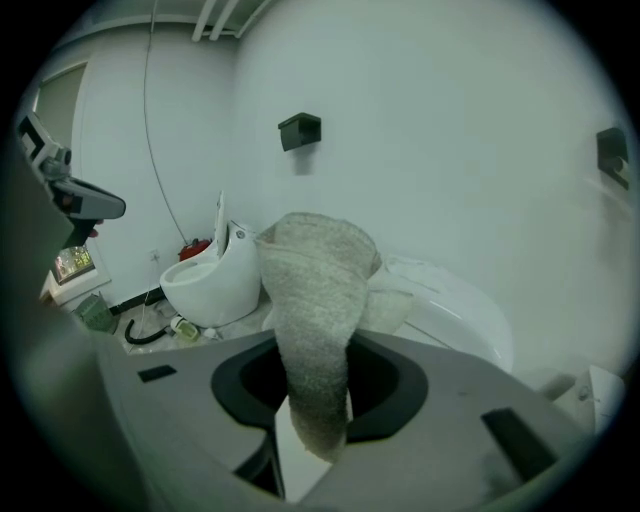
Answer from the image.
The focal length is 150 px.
The direct distance between the surface at (220, 310) and the surface at (358, 195) works out to 1002 millimeters.
The direct distance between the surface at (184, 303) and the surface at (336, 183) works out to 1036 millimeters.
The direct distance between the surface at (302, 157) and the surface at (327, 358) works out to 820 millimeters.
